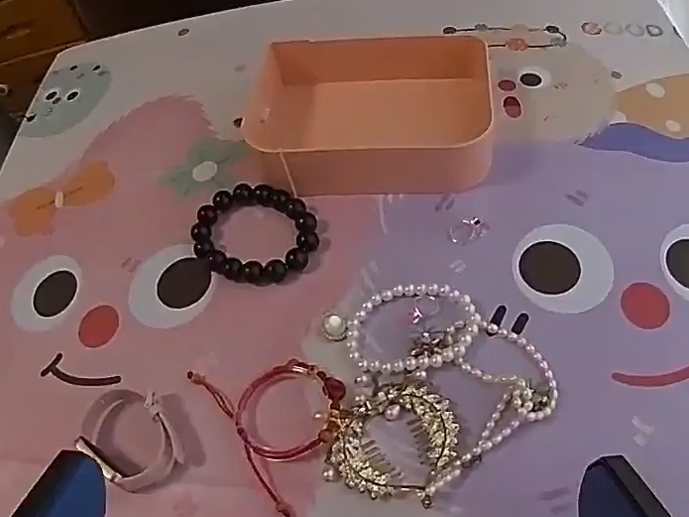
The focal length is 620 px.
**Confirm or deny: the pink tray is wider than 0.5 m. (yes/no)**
no

